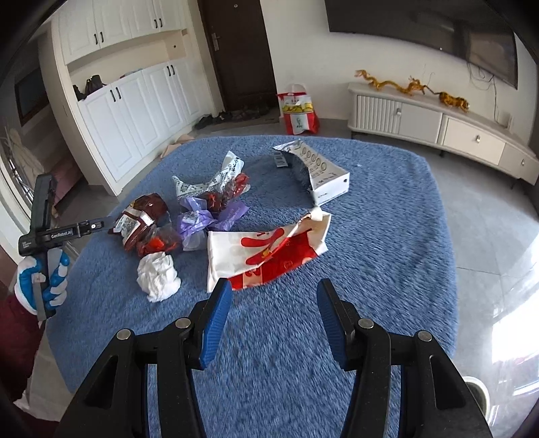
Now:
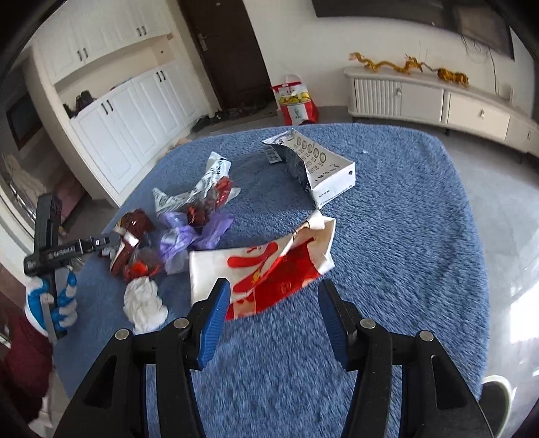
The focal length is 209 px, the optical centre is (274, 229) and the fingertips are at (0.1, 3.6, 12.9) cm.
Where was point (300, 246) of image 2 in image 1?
[301, 234]
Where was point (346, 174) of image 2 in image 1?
[341, 181]
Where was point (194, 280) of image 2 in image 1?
[212, 254]
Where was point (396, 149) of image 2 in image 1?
[386, 165]
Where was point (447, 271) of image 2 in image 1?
[419, 263]
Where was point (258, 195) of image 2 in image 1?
[266, 192]
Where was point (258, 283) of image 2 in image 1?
[265, 260]
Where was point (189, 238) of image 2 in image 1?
[207, 221]
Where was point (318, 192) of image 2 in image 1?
[318, 193]
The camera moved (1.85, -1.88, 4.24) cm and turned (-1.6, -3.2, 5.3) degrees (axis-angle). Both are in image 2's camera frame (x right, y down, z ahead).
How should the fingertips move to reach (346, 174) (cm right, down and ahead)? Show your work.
In image 1: (341, 181)
Lens distortion: small
Without the rotation = (341, 181) rotated by (1.6, 3.2, -5.3) degrees = (349, 167)
Disparity in y = 167 - 174 = -7 px, too small to triangulate
Estimated depth ≈ 19.0 cm
Right of the camera ≈ 7.0 cm
Down from the camera ≈ -5.4 cm
Offset = (right, down, depth) - fingertips = (7.0, -5.4, 19.0) - (0.1, 3.6, 12.9) = (6.9, -9.0, 6.1) cm
Would closing now pinch that exact spot? no
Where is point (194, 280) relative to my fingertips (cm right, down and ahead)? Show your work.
In image 1: (212, 254)
Lens distortion: too large to triangulate
Estimated depth ≈ 15.6 cm
Right of the camera ≈ -6.4 cm
Down from the camera ≈ 4.1 cm
Offset = (right, down, depth) - fingertips = (-6.4, 4.1, 15.6) - (0.1, 3.6, 12.9) = (-6.5, 0.5, 2.7) cm
Would closing now pinch that exact spot? no
